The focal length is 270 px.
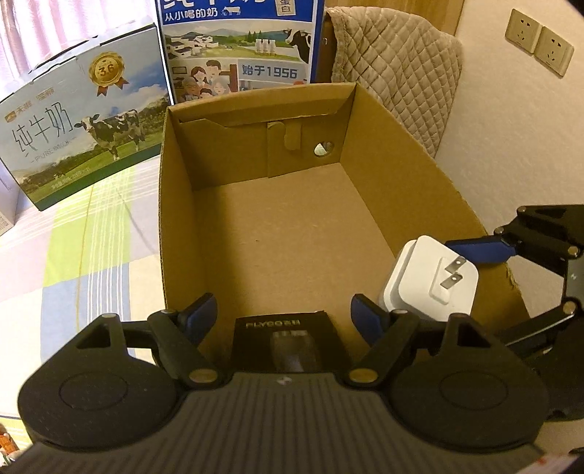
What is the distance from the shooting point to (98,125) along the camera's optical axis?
285 millimetres

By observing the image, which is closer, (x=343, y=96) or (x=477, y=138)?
(x=343, y=96)

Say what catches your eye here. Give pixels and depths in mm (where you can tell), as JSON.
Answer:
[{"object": "open cardboard box", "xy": [183, 226]}, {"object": "adapter", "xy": [427, 281], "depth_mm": 152}, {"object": "black FLYCO shaver box", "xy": [288, 339]}]

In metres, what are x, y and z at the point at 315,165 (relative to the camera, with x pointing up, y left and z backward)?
(0.093, -0.043, -0.369)

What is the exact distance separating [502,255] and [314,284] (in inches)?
7.27

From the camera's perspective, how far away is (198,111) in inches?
9.73

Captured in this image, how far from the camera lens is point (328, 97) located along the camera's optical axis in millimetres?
276

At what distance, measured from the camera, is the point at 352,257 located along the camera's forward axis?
29.8cm

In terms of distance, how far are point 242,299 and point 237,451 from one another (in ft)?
0.762

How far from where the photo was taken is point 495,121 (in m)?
0.483

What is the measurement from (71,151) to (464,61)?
856mm

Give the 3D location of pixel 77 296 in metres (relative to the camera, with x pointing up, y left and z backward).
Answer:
(-0.076, 0.248, -0.252)

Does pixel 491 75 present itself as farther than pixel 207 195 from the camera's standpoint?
Yes

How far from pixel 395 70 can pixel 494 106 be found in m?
0.292

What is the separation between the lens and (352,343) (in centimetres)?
24.3

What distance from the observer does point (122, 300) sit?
0.256 metres

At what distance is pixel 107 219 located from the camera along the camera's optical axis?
1.028 feet
